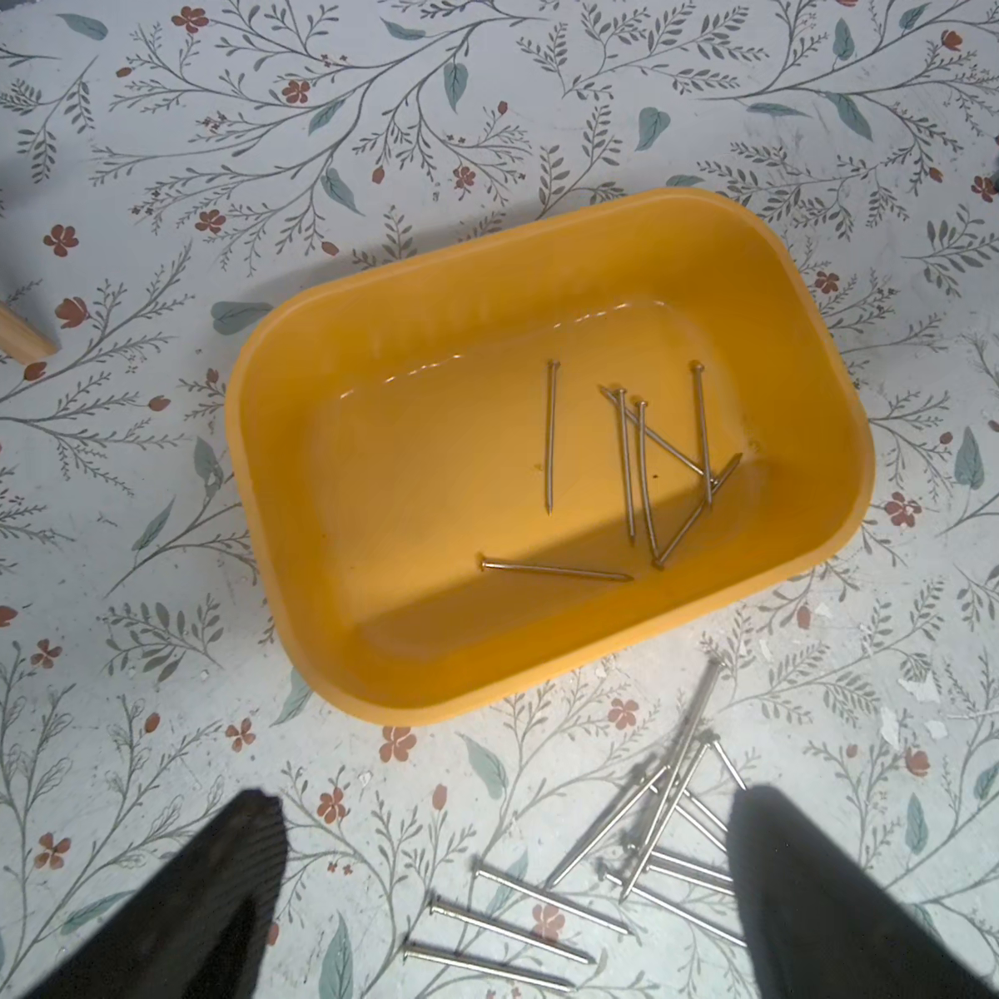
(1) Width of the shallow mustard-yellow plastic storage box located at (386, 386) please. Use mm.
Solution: 162 mm
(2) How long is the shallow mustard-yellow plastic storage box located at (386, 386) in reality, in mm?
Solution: 241 mm
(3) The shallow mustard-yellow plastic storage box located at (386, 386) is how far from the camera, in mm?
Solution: 280 mm
